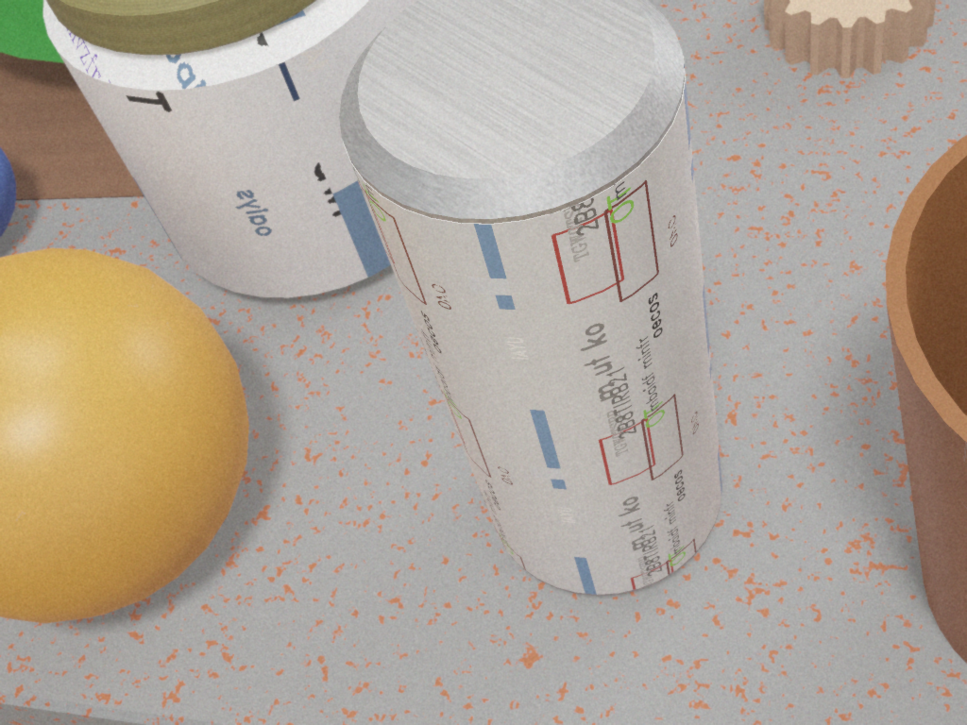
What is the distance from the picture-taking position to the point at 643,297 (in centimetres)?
21.0

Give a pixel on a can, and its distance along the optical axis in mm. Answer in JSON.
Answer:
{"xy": [551, 269], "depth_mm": 196}

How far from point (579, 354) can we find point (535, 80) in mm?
45

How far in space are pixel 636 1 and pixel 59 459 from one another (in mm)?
141

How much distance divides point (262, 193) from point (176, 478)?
0.258ft

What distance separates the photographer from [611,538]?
0.266 m

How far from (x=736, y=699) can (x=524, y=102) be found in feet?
0.466

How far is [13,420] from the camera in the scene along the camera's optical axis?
10.16 inches

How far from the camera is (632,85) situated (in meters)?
0.191

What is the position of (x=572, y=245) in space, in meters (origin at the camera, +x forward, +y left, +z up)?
(0.193, -0.013, 0.017)

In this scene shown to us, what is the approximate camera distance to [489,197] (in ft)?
0.611

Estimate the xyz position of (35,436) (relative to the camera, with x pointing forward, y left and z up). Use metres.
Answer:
(0.258, 0.087, -0.014)

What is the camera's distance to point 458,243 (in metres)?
0.193

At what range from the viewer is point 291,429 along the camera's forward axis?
33.4cm

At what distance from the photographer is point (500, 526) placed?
283 mm

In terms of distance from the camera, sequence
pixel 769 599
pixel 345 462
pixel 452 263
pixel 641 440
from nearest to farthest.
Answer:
pixel 452 263 < pixel 641 440 < pixel 769 599 < pixel 345 462

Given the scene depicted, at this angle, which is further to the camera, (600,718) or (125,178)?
(125,178)

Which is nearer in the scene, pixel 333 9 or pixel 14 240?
pixel 333 9
